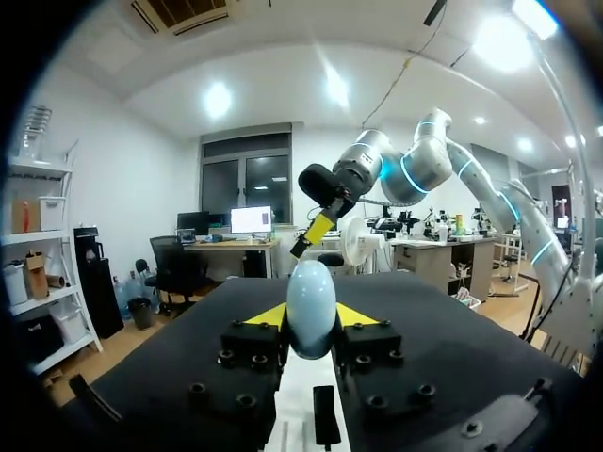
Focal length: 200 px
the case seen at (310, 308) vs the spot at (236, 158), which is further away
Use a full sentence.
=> Between the case seen at (310, 308) and the spot at (236, 158), the one lying at greater depth is the spot at (236, 158).
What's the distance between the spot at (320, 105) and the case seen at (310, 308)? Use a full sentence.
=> The distance of the spot at (320, 105) from the case seen at (310, 308) is about 282.4 cm.
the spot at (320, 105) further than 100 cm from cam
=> yes
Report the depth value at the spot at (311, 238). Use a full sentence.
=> Looking through the camera, the spot at (311, 238) is about 27.4 cm away.
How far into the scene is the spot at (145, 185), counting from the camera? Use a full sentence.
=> The depth of the spot at (145, 185) is 185.9 cm.
